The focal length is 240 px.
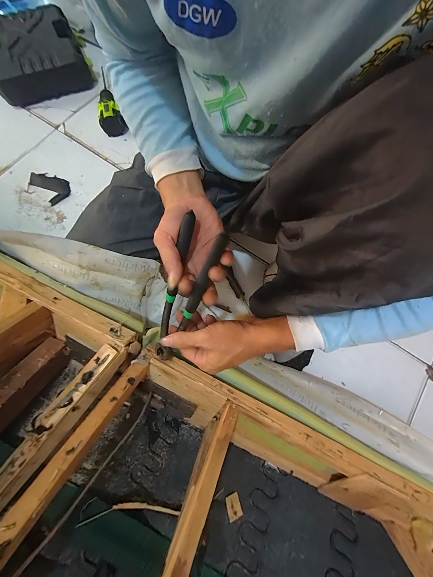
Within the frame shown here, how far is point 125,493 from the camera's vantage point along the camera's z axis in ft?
1.206

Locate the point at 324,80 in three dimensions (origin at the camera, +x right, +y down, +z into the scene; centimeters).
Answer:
(8.5, -16.5, 18.8)

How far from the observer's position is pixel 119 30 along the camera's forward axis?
26.1 centimetres

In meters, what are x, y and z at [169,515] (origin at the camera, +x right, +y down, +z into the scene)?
(-0.070, 0.337, 0.352)

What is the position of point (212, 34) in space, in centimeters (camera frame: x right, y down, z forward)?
(-0.3, -20.6, 19.2)

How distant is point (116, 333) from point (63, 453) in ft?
0.528

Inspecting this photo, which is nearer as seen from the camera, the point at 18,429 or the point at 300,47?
the point at 300,47

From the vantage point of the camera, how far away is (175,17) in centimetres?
19.3

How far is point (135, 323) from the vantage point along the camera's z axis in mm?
408

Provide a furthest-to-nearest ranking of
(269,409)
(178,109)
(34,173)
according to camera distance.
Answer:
1. (34,173)
2. (269,409)
3. (178,109)

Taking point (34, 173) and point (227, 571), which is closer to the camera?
point (227, 571)

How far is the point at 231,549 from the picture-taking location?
35.1 cm

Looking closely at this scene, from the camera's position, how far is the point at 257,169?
1.128 feet

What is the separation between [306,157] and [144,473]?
0.492 m

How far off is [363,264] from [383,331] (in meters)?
0.163

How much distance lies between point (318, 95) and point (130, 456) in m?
0.539

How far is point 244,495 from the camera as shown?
39.4cm

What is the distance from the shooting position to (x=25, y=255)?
432 mm

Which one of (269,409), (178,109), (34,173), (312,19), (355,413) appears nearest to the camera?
(312,19)

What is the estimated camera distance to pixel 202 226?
0.323 meters

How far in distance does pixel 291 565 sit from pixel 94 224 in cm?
62.9

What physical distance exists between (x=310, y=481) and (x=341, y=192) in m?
0.479
